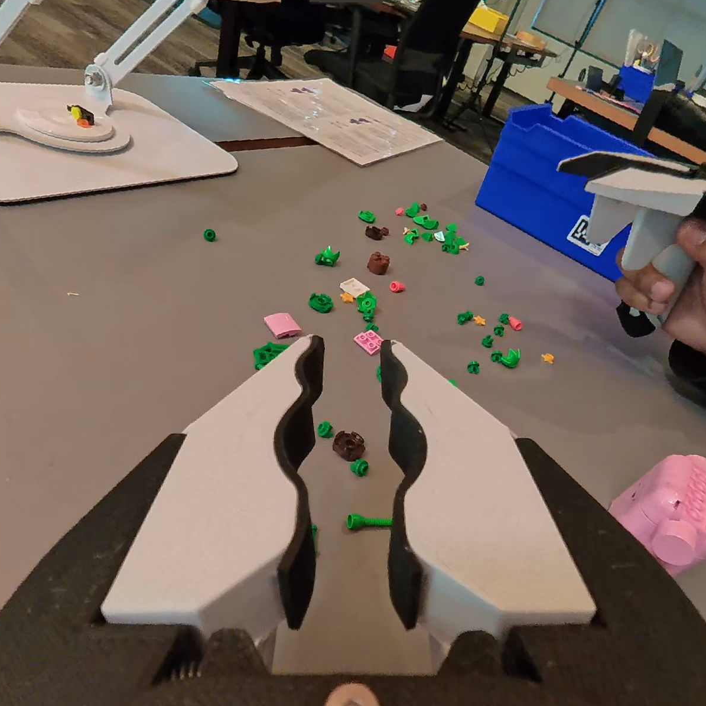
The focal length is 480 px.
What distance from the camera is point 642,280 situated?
0.346 meters

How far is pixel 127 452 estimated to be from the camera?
0.641 feet

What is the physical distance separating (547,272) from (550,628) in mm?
490

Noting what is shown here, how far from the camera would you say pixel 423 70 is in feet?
7.650

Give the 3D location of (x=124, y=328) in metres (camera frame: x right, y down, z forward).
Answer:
(-0.118, -0.010, 0.249)

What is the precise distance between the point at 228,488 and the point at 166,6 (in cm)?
42.8

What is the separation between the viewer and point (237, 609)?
2.47 inches

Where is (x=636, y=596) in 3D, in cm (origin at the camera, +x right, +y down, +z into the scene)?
(3.9, 3.4, 6.3)

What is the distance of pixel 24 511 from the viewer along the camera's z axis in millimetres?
165

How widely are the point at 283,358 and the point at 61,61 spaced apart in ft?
10.015

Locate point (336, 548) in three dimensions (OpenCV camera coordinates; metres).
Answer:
(-0.007, 0.082, 0.191)

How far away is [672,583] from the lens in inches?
2.54

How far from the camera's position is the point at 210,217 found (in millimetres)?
362

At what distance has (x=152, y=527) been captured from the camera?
7.4cm

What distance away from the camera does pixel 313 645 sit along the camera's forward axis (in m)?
0.160

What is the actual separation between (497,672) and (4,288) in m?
0.278
